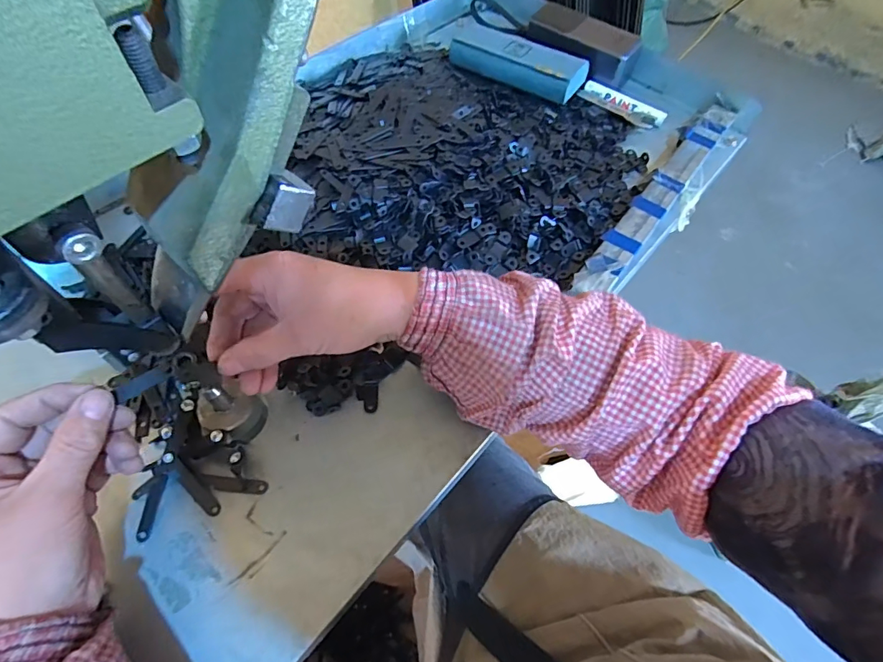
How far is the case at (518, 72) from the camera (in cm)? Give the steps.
Edge pixels: (452, 40), (582, 86)
Actual size ~ 16.2 cm
Size in the image = sqrt((582 - 452)**2 + (86 - 40)**2) = 138 px
Focal length ~ 470 px
Depth = focal length * actual size / size in the image = 470 * 16.2 / 138 = 55.2 cm
